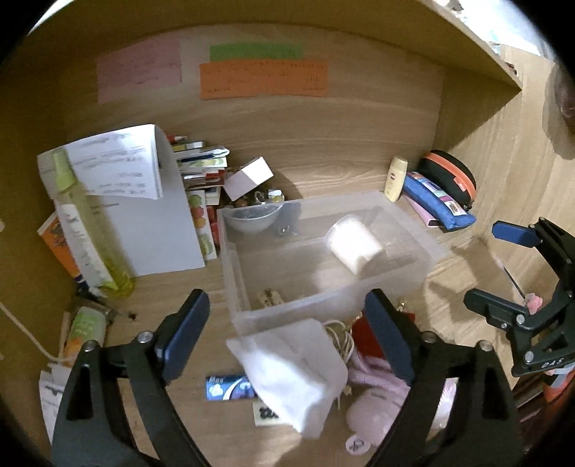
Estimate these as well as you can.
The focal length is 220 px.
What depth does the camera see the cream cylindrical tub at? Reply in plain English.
In camera coordinates, the cream cylindrical tub has a depth of 26.6 centimetres.
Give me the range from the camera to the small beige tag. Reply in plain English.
The camera sees the small beige tag at a depth of 24.7 centimetres.
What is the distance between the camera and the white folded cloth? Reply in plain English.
The white folded cloth lies at roughly 15.1 centimetres from the camera.
